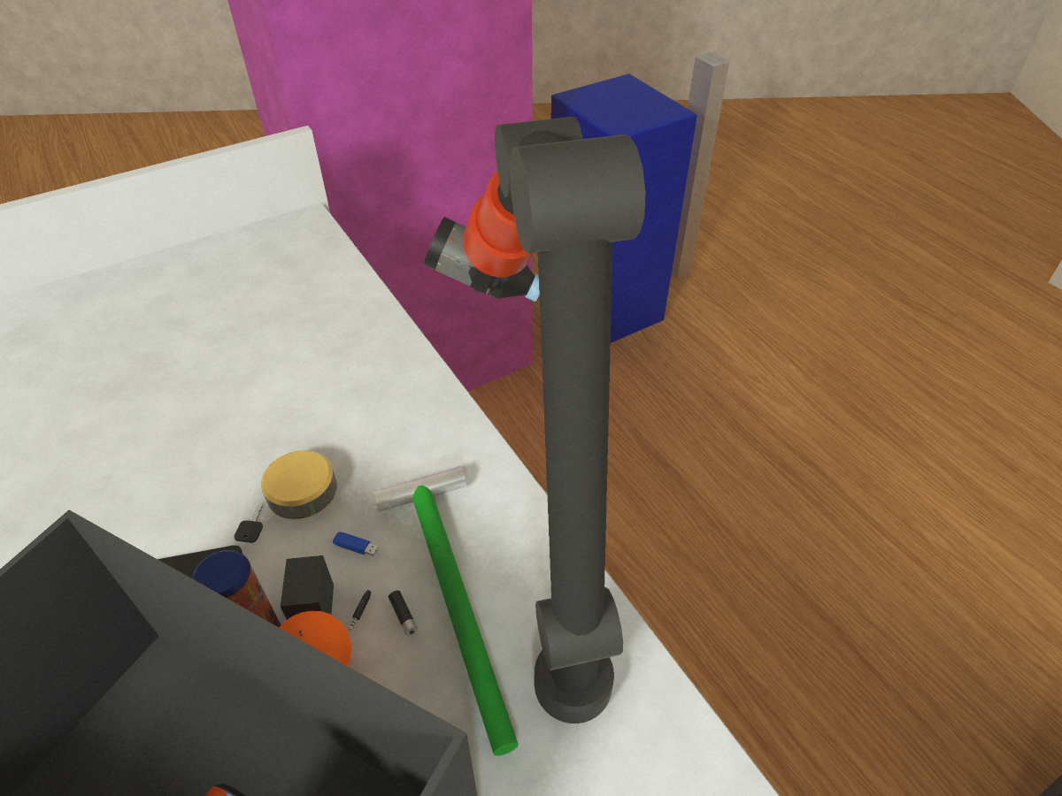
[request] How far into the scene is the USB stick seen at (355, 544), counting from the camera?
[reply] 870 mm
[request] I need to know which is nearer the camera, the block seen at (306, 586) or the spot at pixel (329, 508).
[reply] the block seen at (306, 586)
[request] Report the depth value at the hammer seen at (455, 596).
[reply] 806 mm
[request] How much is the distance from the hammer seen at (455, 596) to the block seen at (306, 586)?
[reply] 154 mm
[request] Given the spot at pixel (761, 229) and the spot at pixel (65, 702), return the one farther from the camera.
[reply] the spot at pixel (761, 229)
